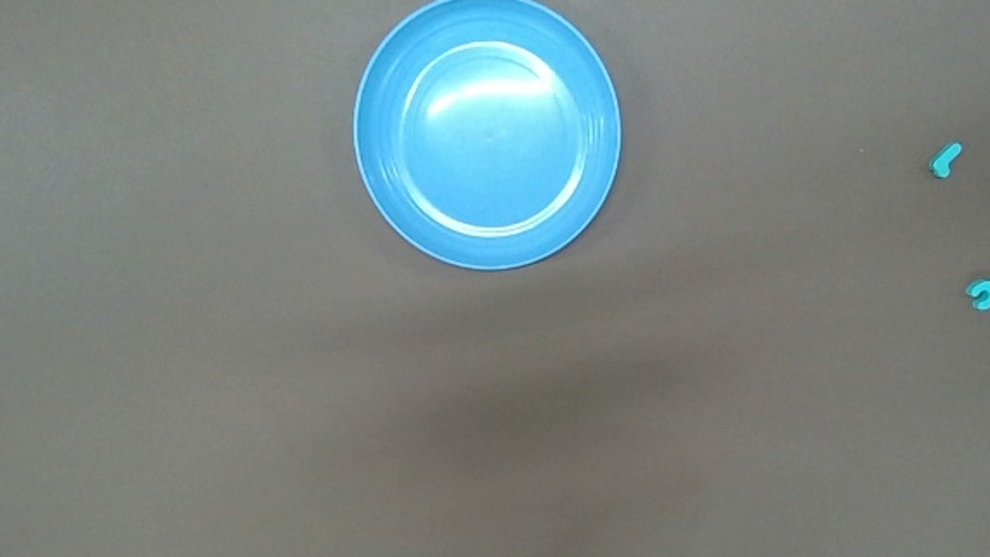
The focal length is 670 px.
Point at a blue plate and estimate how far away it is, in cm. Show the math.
Location: (486, 122)
Edges: (354, 131), (619, 131)
Size in pixels = 619 - 354 = 265 px
Actual size: about 19.7 cm
Depth = focal length * actual size / size in pixels = 670 * 19.7 / 265 = 49.8 cm
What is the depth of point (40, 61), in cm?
49.7
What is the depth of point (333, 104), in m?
0.512
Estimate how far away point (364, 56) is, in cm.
50.2
